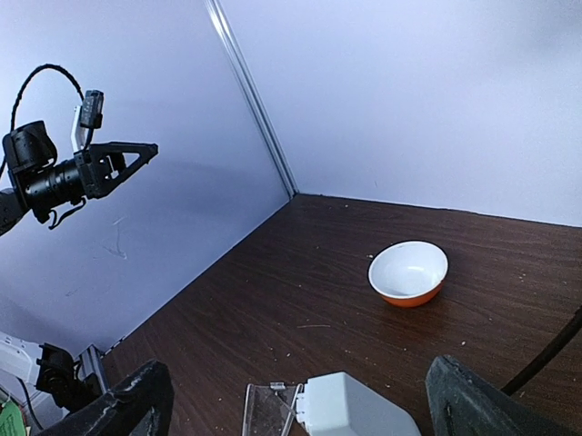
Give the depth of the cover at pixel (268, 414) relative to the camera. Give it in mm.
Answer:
Approximately 352 millimetres.
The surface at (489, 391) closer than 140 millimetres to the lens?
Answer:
Yes.
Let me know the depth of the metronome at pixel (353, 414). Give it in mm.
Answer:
Approximately 153 millimetres.
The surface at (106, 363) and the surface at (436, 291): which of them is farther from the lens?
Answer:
The surface at (106, 363).
